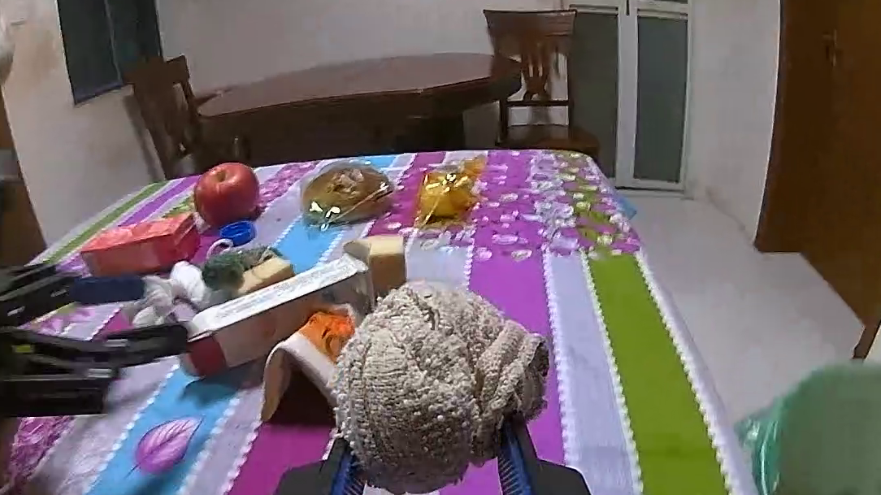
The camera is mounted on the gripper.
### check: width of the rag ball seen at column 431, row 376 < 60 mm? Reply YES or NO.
YES

